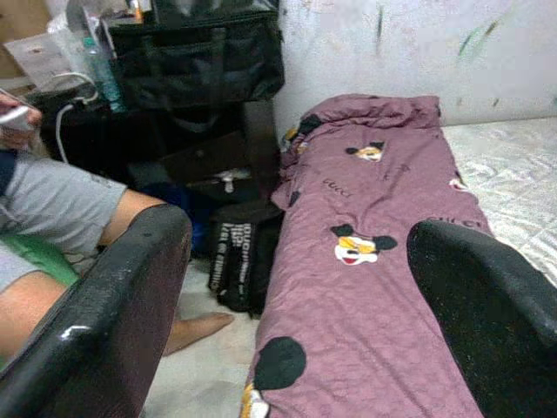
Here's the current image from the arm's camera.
pixel of the large black duffel = [197, 48]
the surface at [454, 17] ↔ the surface at [301, 315] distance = 111.7 cm
distance from camera to the bottle = 112.2 cm
